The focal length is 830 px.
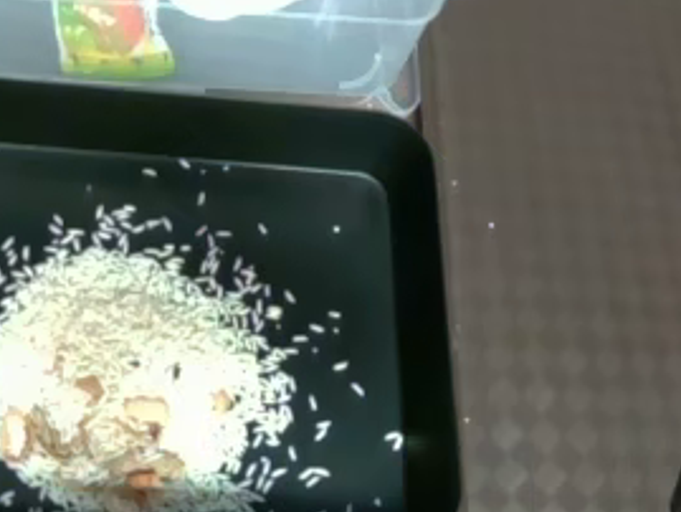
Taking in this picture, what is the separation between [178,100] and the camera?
0.36 m

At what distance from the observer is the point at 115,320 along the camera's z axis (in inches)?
13.28

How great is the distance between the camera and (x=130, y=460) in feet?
1.05

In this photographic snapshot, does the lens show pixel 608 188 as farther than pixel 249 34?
Yes

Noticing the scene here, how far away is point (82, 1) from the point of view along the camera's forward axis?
32.4 cm

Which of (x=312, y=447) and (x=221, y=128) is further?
(x=221, y=128)

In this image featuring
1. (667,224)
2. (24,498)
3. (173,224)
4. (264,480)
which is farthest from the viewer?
(667,224)

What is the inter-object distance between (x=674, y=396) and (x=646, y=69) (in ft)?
0.62

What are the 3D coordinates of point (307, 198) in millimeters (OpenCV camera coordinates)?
(-16, -27, 390)

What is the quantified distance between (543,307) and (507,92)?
121 millimetres

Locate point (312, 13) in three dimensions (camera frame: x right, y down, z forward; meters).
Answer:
(-0.012, -0.101, 0.338)

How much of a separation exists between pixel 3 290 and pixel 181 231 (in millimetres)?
80

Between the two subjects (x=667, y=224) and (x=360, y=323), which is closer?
(x=360, y=323)

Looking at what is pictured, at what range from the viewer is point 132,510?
1.040 ft

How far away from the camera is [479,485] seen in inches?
13.94

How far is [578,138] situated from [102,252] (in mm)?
252

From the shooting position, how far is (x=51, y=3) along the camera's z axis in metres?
0.33

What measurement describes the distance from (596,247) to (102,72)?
0.26 meters

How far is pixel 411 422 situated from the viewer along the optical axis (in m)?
0.36

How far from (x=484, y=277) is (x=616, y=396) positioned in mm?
79

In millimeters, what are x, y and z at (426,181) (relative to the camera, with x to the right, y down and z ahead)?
(38, -34, 374)

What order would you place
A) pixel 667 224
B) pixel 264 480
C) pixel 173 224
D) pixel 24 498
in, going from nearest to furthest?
pixel 24 498, pixel 264 480, pixel 173 224, pixel 667 224

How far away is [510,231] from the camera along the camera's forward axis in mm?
408
